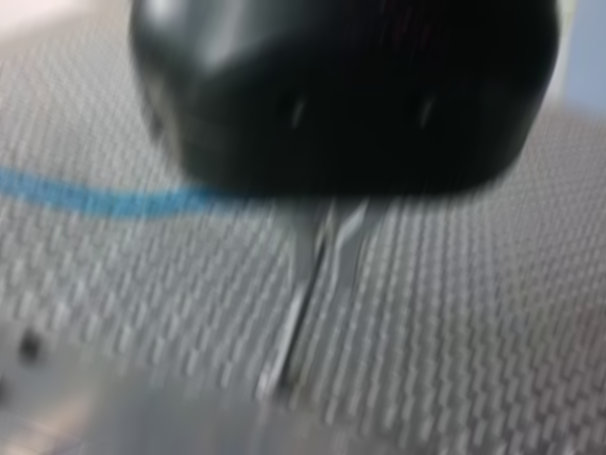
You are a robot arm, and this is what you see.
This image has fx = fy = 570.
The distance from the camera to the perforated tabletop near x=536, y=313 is forty-two centimetres.
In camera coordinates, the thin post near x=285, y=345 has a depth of thirty centimetres.
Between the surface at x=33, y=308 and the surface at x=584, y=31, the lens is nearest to the surface at x=33, y=308.
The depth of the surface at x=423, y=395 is thirty-three centimetres.
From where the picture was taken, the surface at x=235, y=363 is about thirty-two centimetres away.
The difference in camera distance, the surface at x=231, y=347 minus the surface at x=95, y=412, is six centimetres.
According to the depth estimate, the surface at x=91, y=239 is thirty-eight centimetres from the camera.
